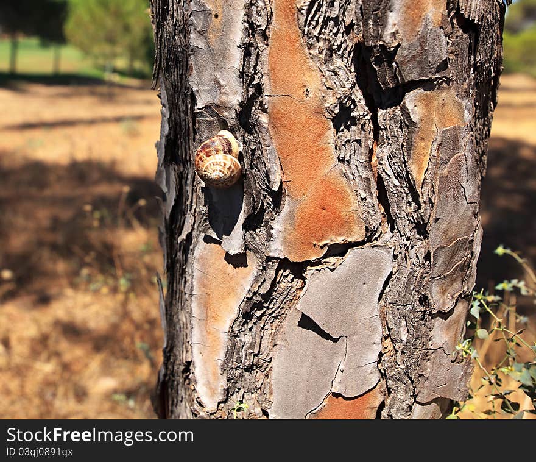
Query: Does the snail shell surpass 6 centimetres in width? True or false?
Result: false
